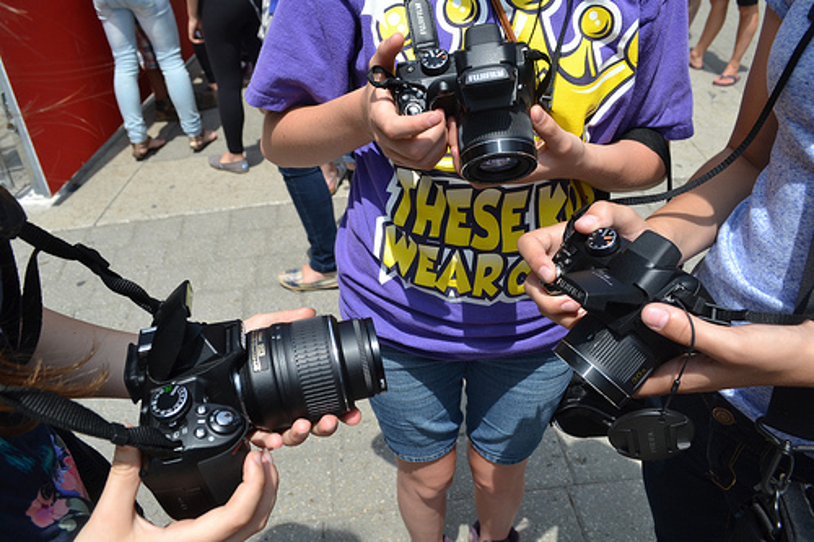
The camera lens at (308,370) is approximately 6.6 cm in width.
The bigger of the two, the camera lens at (308,370) or the lens zoom ring at (316,373), is the camera lens.
The black camera at (236,393) has a width of 13.5 cm.
The actual length of the camera lens cap is close to 5.9 cm.
Measured from the camera, the camera lens cap is 61.6 cm away.
